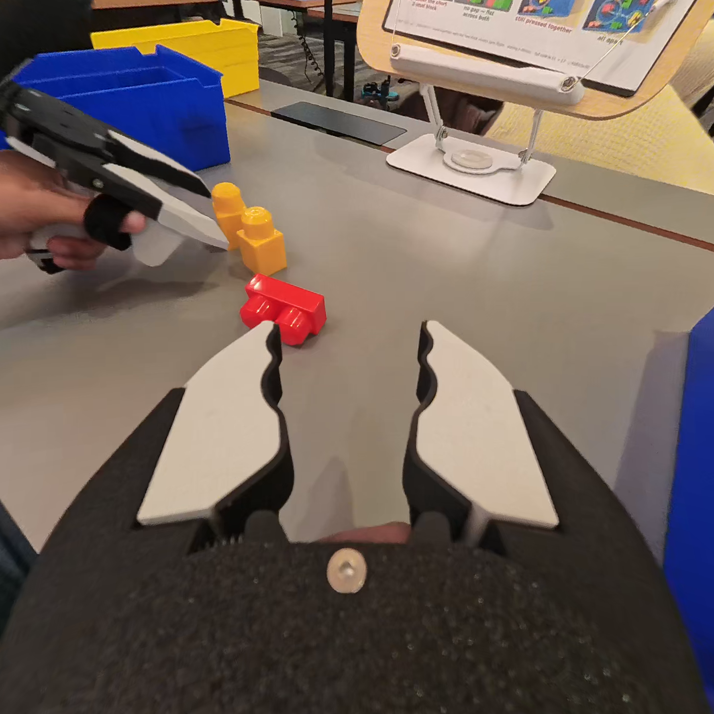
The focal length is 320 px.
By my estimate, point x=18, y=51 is 17.7 cm from the camera.
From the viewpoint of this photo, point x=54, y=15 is 17.4 cm away.
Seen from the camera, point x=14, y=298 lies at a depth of 27.9 cm.
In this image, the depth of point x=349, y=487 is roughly 19.9 cm.
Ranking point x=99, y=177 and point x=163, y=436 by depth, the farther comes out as point x=99, y=177.
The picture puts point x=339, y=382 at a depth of 24.4 cm.
